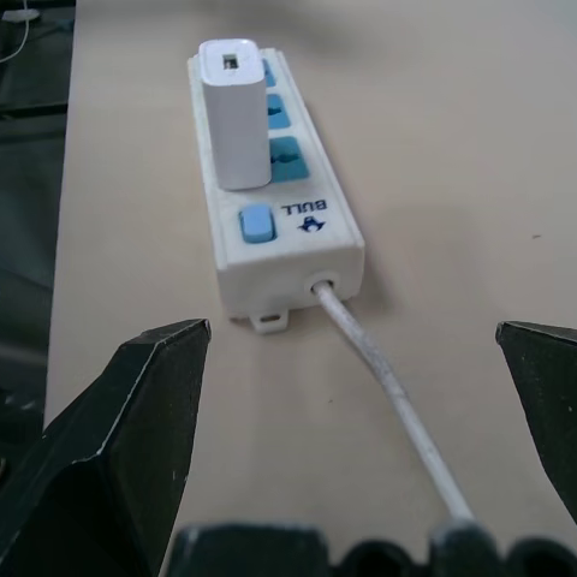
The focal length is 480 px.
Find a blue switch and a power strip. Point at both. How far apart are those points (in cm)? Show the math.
Blue switch: pixel (257, 227), depth: about 17.4 cm
Power strip: pixel (284, 235), depth: about 17.8 cm
Difference across the image: about 1.0 cm
Depth difference = 17.8 - 17.4 = 0.4 cm
Total distance = sqrt(difference across the image^2 + depth difference^2) = sqrt(1.0^2 + 0.4^2) = 1.1 cm
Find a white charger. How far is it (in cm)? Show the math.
Location: (231, 63)
Opposite edges: (229, 39), (239, 189)
Apparent size = sqrt((239 - 229)^2 + (189 - 39)^2) = 150 px
Physical size: about 5.6 cm
Depth = focal length * physical size / apparent size = 480 * 5.6 / 150 = 17.9 cm
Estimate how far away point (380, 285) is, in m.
0.22
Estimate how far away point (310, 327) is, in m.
0.21
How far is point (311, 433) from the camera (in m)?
0.17
